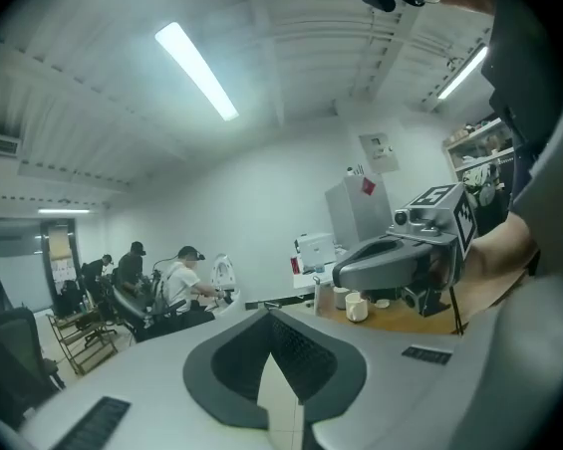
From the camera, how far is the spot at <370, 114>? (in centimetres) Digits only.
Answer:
185.4
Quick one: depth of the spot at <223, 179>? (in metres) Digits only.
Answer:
2.232
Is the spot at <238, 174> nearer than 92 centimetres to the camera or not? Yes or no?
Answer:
No.
